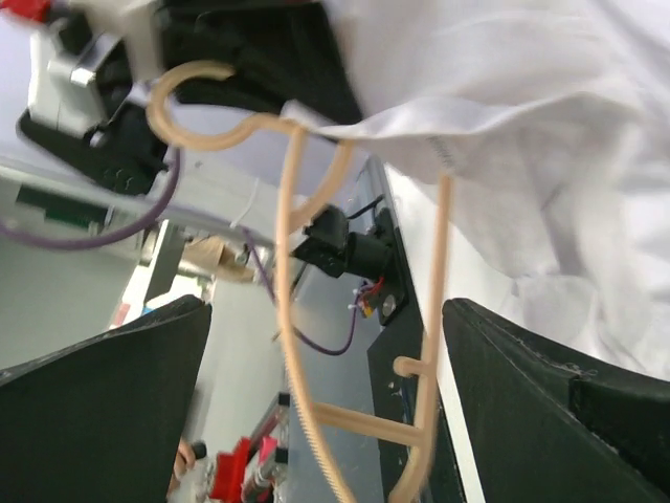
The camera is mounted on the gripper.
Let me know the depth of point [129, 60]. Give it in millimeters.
about 241 millimeters

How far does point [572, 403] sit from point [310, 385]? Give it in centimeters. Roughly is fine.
about 76 centimeters

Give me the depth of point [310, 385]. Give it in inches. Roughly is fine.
about 31 inches

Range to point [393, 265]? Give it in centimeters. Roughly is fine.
about 58 centimeters

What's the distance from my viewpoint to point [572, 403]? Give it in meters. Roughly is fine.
about 0.07 meters

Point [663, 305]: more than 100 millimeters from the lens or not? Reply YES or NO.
YES

